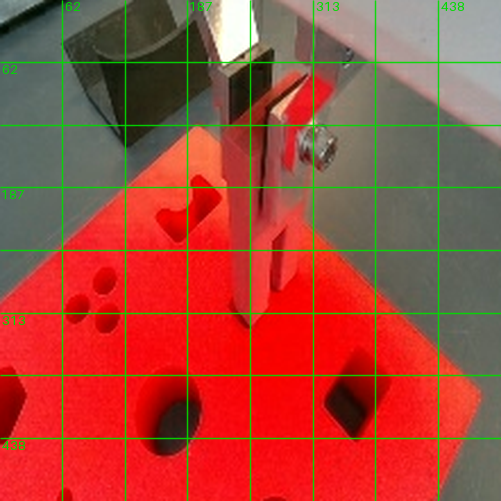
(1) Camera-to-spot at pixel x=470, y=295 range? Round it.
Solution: approximately 27 cm
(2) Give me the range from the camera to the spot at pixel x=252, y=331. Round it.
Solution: approximately 21 cm
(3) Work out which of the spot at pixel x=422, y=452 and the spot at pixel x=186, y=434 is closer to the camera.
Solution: the spot at pixel x=422, y=452
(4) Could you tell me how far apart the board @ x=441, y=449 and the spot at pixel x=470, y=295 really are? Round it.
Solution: approximately 13 cm
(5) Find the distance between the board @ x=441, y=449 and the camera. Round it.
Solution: approximately 18 cm
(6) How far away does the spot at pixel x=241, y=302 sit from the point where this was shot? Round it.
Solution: approximately 19 cm
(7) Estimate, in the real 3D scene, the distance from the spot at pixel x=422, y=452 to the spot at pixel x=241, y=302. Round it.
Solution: approximately 11 cm
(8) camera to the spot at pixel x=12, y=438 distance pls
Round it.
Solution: approximately 18 cm
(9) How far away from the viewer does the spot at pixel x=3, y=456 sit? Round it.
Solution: approximately 17 cm
